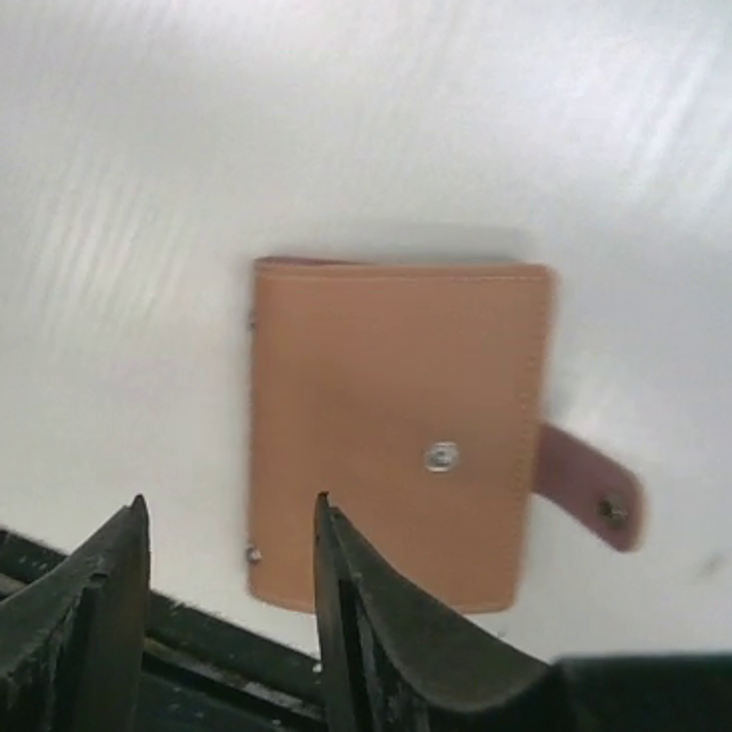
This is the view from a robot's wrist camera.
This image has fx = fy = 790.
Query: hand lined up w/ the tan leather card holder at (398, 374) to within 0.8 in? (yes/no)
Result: no
